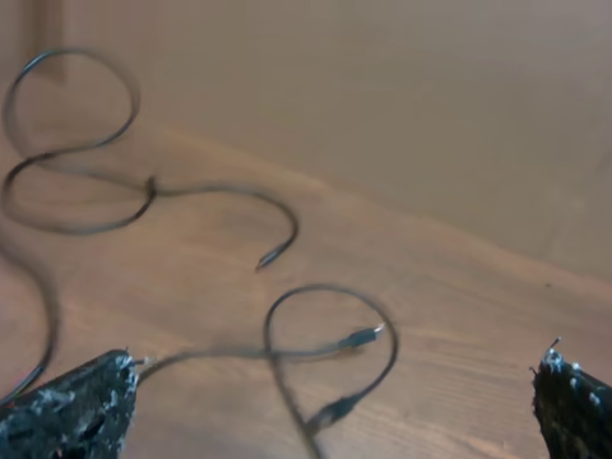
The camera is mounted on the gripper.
Q: In the wrist-mounted camera's picture, how far above or below the tool's aim does the small plug at (338, 408) appear?
(a) 211 millimetres up (b) 211 millimetres down
A: b
Q: Along the gripper's axis, how far is the small plug at (338, 408) ahead of the jaws?
(a) 689 millimetres (b) 433 millimetres (c) 272 millimetres (d) 171 millimetres
A: d
